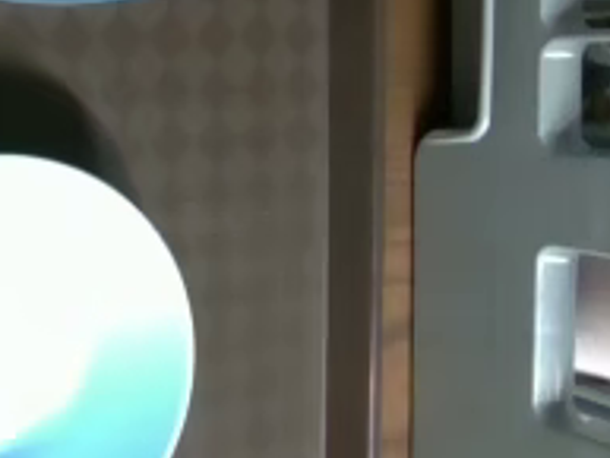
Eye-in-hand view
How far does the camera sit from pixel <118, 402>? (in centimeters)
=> 30.2 centimeters.
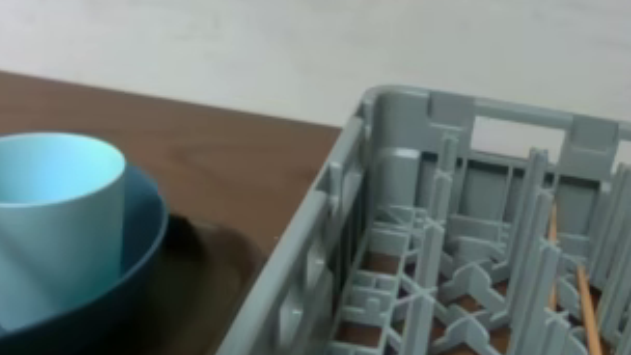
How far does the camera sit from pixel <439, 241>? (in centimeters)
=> 38.0 centimeters.
